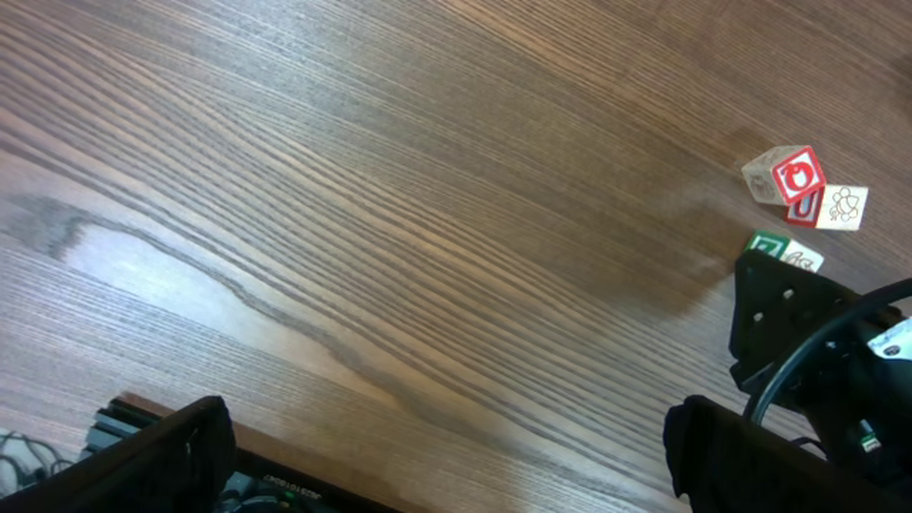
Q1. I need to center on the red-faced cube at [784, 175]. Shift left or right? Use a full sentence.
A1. For alignment with the red-faced cube at [784, 175], the direction of travel is right.

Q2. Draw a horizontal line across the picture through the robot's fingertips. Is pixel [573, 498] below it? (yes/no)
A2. Yes.

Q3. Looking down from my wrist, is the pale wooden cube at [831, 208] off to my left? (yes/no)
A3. No

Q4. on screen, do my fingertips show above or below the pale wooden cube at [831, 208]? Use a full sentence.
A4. In the photo, the fingertips are below the pale wooden cube at [831, 208].

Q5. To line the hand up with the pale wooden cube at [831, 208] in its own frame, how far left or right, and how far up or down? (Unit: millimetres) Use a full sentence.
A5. The alignment correction needed for the pale wooden cube at [831, 208] in the gripper frame is 251 millimetres to the right and 34 millimetres down.

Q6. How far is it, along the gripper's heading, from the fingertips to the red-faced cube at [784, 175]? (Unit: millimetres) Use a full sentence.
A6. The remaining forward travel before the fingers are even with the red-faced cube at [784, 175] is 224 millimetres.

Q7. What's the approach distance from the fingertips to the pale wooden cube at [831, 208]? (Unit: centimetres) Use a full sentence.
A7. For the fingertips to be even with the pale wooden cube at [831, 208], the arm must advance 22.0 centimetres.

